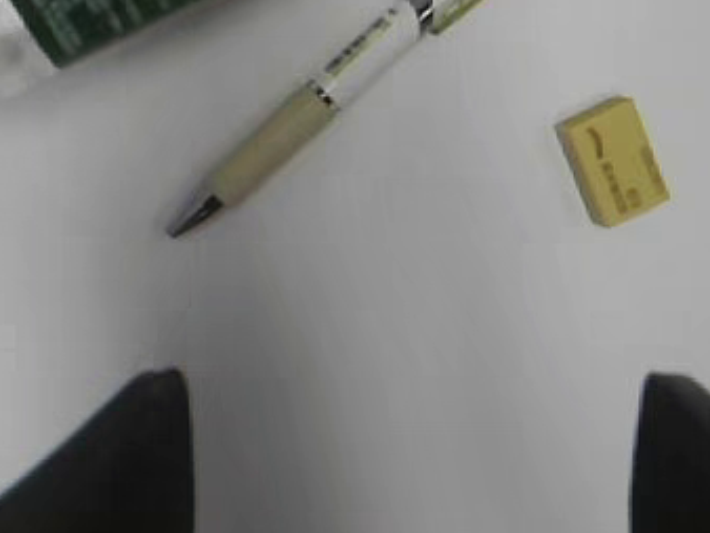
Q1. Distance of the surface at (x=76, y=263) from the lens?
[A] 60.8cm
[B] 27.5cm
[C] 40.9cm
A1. B

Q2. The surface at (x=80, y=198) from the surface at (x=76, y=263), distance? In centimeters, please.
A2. 1.7cm

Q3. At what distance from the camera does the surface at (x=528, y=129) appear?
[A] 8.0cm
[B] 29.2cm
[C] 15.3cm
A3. B

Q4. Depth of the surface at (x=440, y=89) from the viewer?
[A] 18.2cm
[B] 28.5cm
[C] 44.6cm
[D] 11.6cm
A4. B

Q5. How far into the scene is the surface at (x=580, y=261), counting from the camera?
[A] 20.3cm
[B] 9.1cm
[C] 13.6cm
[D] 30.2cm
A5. D

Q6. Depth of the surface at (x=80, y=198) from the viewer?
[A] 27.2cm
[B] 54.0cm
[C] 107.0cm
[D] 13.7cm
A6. A

